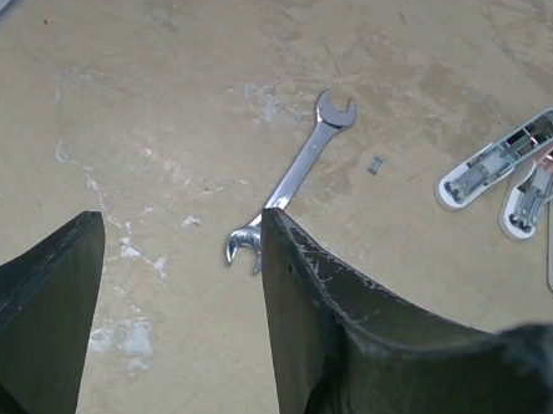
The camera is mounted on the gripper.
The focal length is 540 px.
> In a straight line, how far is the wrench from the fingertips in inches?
12.2
